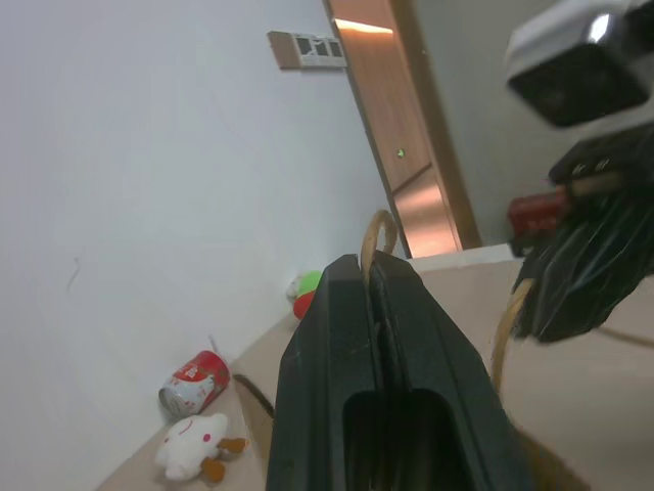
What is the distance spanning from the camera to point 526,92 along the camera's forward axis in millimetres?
152

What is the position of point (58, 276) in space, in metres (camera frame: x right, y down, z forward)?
(-0.347, 0.039, 0.519)

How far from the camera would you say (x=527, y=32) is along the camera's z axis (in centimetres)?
14.5

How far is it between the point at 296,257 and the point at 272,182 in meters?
0.169

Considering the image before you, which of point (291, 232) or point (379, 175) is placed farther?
point (379, 175)

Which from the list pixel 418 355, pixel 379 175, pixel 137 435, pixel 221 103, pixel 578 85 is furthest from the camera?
pixel 379 175

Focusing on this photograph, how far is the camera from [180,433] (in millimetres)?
463

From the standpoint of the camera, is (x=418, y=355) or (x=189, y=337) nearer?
(x=418, y=355)

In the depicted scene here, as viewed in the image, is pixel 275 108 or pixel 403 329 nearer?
pixel 403 329

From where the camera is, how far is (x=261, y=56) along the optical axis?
900mm

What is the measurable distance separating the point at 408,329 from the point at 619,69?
13.1 cm

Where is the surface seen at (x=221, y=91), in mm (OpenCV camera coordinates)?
(-212, -311, 809)

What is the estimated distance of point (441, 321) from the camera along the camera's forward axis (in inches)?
2.69

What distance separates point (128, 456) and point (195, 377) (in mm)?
128

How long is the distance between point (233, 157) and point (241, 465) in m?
0.563

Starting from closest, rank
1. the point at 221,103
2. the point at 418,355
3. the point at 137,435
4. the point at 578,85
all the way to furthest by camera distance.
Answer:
the point at 418,355, the point at 578,85, the point at 137,435, the point at 221,103

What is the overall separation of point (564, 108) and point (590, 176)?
1.08 inches

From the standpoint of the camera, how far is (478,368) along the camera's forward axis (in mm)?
63

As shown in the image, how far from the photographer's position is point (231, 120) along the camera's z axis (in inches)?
32.14

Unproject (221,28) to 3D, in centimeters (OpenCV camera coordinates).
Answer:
(-21.7, -44.9, 82.6)

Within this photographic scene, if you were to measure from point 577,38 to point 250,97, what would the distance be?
80.8 centimetres

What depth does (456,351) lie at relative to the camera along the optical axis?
0.212 ft

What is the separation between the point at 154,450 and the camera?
53.1 cm
